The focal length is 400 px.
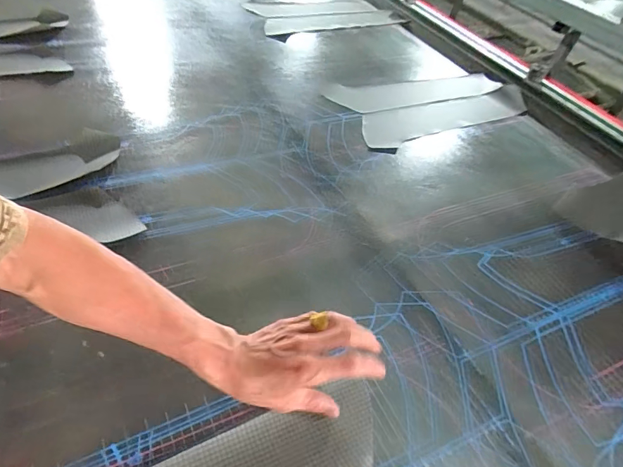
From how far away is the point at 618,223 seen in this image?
24.32 inches

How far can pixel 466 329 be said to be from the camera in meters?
0.496

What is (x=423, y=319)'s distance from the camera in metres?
0.495

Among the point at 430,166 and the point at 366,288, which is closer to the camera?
the point at 366,288

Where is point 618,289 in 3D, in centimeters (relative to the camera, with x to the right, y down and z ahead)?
(41.4, 7.6, 57.7)

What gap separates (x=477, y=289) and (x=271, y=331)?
297 mm

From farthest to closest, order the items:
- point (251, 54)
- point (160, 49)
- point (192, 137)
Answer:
1. point (160, 49)
2. point (251, 54)
3. point (192, 137)

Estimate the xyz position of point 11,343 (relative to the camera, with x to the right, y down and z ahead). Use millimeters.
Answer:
(-316, 116, 390)

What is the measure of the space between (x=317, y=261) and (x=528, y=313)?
27.3cm

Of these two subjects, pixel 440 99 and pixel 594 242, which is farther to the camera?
pixel 440 99

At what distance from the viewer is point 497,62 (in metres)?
0.973

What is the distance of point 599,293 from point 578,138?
0.362 m

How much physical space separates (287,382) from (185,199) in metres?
0.331

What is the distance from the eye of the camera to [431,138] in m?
0.742

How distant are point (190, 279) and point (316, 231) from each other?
0.188 meters

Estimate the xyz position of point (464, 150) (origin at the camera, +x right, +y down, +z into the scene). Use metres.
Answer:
(0.267, -0.146, 0.726)

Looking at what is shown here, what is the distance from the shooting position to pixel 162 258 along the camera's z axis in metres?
0.488

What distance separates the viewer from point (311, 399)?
38.5cm

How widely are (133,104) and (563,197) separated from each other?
138.4 centimetres

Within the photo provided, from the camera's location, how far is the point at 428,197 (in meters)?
0.640

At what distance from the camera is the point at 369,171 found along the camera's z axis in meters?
0.661

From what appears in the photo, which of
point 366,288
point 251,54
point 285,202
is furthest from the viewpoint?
point 251,54

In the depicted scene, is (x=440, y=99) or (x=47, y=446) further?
(x=440, y=99)
